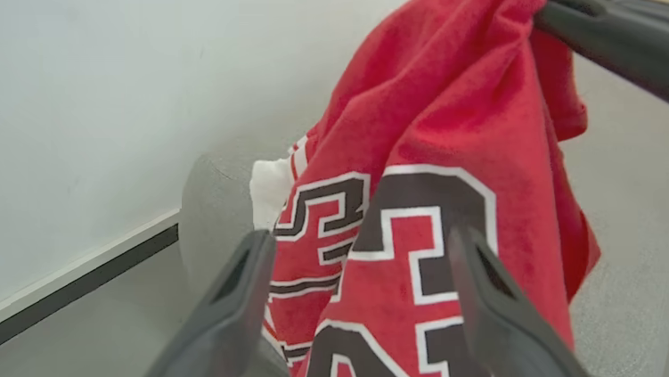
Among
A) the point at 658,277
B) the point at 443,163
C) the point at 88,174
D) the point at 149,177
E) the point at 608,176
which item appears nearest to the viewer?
the point at 443,163

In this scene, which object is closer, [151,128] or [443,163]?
[443,163]

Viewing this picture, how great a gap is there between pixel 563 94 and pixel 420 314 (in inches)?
3.67

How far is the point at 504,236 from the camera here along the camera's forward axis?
5.28 inches

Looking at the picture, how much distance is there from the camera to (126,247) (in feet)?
2.566

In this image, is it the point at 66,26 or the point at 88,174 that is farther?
the point at 88,174

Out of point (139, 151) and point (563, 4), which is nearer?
point (563, 4)

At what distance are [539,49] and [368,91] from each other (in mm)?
60

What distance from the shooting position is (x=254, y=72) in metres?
0.870

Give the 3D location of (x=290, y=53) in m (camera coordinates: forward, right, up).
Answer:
(0.933, -0.090, 0.284)

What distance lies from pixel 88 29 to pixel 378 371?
629mm

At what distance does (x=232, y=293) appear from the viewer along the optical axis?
8.9 cm

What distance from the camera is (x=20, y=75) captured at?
0.550 metres

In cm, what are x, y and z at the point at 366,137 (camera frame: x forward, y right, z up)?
(14.6, 1.1, 1.7)

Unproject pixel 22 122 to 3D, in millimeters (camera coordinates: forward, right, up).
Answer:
(573, -403, 85)

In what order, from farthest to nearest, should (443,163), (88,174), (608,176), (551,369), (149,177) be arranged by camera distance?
(149,177)
(88,174)
(608,176)
(443,163)
(551,369)

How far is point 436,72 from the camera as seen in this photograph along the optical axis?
0.456ft

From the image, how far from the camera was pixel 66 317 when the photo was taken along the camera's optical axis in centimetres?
71.9

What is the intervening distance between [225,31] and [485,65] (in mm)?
725

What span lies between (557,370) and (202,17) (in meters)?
0.770

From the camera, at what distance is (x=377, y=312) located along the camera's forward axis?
13.8 cm

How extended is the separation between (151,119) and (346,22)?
1.746 ft

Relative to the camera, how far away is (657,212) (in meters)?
0.501
